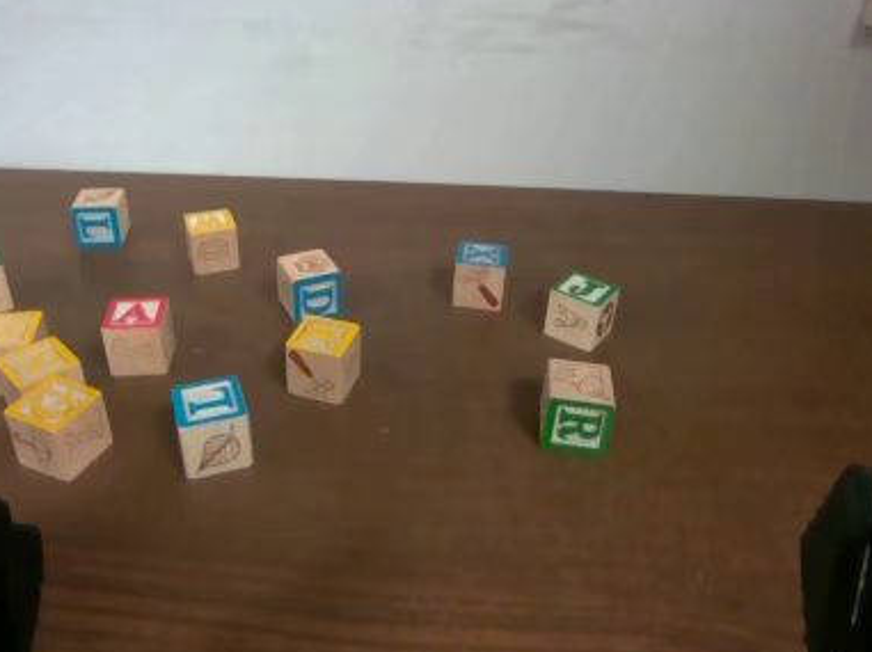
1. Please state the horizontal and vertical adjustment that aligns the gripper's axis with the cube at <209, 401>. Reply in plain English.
The gripper should go 0.078 m to the left and 0.118 m down.
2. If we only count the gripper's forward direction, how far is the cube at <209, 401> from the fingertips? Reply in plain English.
The cube at <209, 401>: 0.203 m.
